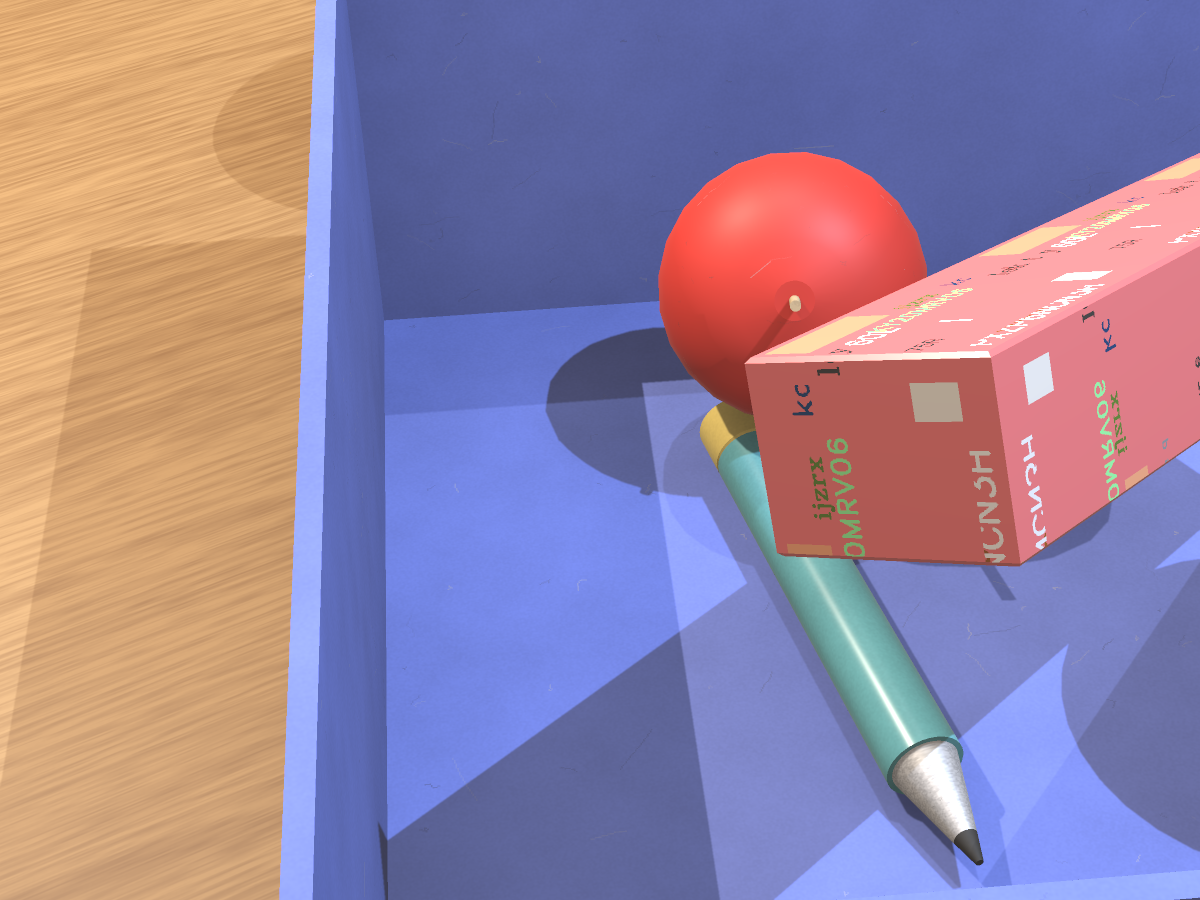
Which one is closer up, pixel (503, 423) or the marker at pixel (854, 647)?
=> The marker at pixel (854, 647)
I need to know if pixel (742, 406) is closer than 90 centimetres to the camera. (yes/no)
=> Yes
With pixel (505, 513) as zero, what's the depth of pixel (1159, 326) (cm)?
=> -17.0 centimetres
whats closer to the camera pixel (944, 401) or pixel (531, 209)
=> Pixel (944, 401)
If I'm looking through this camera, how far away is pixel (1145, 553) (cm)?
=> 50.6 centimetres
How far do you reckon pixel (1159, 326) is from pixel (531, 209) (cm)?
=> 24.1 centimetres
